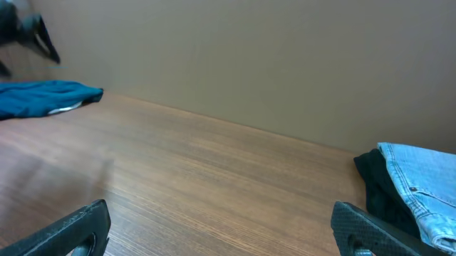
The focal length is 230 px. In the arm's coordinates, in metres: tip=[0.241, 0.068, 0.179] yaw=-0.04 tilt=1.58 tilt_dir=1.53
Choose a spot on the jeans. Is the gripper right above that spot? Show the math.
Jeans: pixel (422, 186)
Going straight down, the gripper lands: below the picture
Offset right in the picture ~ 0.310 m
Offset up in the picture ~ 0.212 m
Picture right, in the arm's axes = (cos(yaw), sin(yaw)) = (cos(-0.04), sin(-0.04)) = (0.999, -0.040)
Picture up, in the arm's axes = (-sin(yaw), cos(yaw)) = (0.040, 0.999)
Move = offset right * picture right + offset up * picture up = 0.310 * (0.999, -0.040) + 0.212 * (0.040, 0.999) = (0.318, 0.199) m
Target = tip + move = (0.241, 0.068) + (0.318, 0.199) = (0.559, 0.267) m
Length of the move = sqrt(0.318**2 + 0.199**2) = 0.375 m
Lined up (within 0.02 m)? 0.375 >= 0.02, so no
